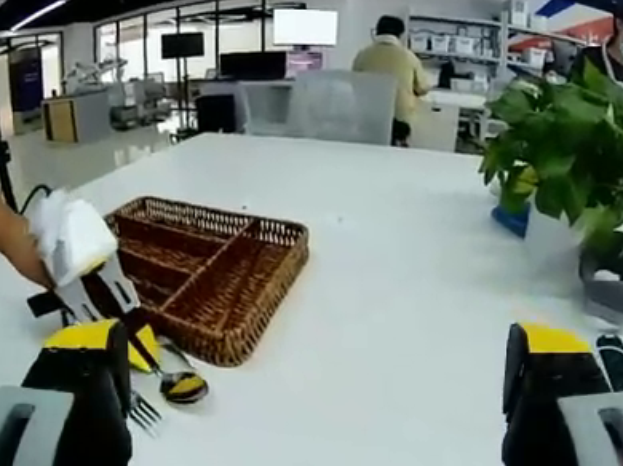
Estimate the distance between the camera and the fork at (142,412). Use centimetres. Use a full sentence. The distance from the camera to the fork at (142,412) is 26.9 centimeters.
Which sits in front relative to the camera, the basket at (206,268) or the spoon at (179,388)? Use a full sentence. In the comparison between the basket at (206,268) and the spoon at (179,388), the closer to the camera is the spoon.
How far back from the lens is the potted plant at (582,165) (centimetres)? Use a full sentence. From where the picture was taken, the potted plant at (582,165) is about 31.9 centimeters away.
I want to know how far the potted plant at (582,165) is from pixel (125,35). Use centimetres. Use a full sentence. Pixel (125,35) lies at a distance from the potted plant at (582,165) of about 707.0 centimeters.
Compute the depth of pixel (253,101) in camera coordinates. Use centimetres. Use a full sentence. The estimated depth of pixel (253,101) from the camera is 205.9 centimeters.
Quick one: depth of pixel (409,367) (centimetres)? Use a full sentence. The z-distance from the camera to pixel (409,367) is 34.9 centimeters.
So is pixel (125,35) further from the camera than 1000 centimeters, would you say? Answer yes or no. no
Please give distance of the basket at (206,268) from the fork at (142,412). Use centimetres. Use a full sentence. A string stretched from the basket at (206,268) to the fork at (142,412) would measure 21.1 centimeters.
